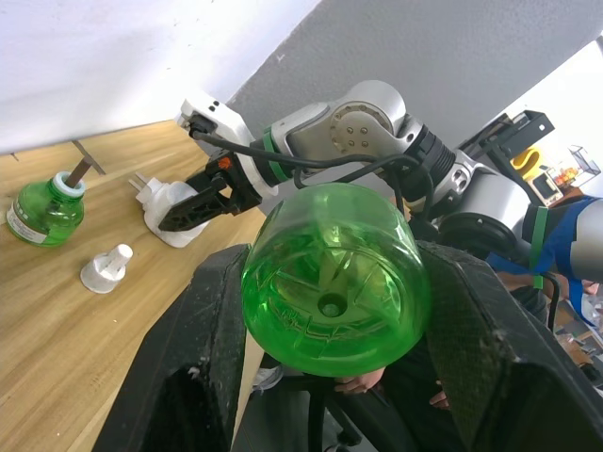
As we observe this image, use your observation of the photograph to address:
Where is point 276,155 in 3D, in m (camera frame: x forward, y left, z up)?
(0.311, 0.018, 0.055)

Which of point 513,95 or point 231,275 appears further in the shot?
point 513,95

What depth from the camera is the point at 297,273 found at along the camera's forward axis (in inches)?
3.36

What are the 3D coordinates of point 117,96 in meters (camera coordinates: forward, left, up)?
(0.369, 0.178, 0.124)

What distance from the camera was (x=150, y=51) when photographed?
34.7cm

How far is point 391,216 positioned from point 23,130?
32.0 cm

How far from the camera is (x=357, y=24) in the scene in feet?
2.139

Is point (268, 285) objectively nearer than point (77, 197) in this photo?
Yes

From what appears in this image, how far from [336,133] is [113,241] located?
0.699 ft

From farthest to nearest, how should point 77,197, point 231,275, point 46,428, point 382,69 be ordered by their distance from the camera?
1. point 382,69
2. point 77,197
3. point 46,428
4. point 231,275

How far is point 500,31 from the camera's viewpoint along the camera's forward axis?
2.116 ft

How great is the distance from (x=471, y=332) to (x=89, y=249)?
0.308 meters

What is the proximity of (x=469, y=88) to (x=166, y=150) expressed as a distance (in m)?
0.552

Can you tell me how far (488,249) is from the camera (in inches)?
12.41

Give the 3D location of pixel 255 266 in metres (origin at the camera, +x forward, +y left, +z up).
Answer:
(0.086, 0.010, -0.010)

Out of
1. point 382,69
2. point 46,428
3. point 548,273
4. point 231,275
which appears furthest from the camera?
point 382,69

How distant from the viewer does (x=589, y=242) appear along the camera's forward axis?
29.0 cm

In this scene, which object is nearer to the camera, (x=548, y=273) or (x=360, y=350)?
(x=360, y=350)

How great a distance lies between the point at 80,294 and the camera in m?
0.271

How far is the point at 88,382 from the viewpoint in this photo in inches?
9.28

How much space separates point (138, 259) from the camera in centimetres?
33.5

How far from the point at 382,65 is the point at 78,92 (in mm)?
531

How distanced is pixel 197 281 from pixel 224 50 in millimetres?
492
